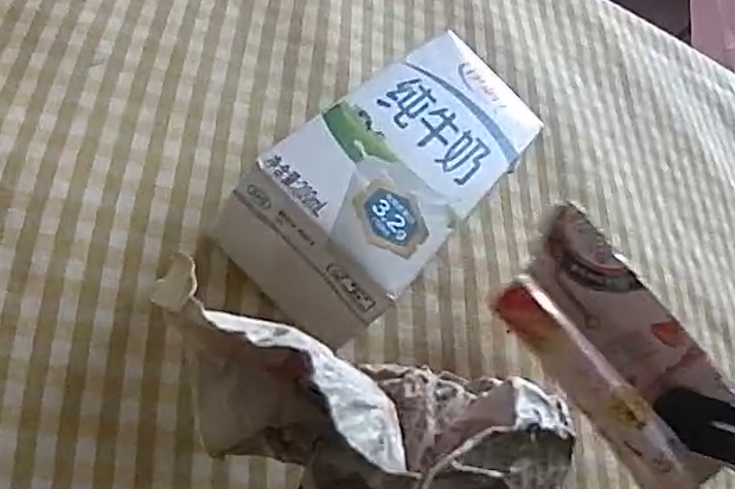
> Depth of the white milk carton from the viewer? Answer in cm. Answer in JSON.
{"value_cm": 19.0}
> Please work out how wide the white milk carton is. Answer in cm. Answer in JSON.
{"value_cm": 5.0}
